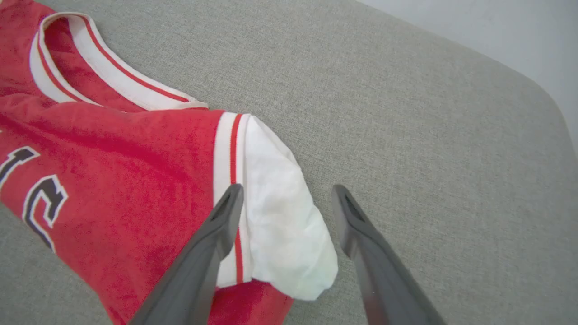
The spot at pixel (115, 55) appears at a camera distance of 7 inches.
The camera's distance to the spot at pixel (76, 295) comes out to 6 inches.
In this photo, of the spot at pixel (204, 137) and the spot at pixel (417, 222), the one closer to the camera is the spot at pixel (204, 137).
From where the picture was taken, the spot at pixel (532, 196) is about 8 inches away.
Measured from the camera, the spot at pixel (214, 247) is 3 inches away.
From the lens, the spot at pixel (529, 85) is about 10 inches away.
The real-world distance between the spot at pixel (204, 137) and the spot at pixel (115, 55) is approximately 5 inches.
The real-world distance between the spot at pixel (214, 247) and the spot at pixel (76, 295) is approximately 6 inches.
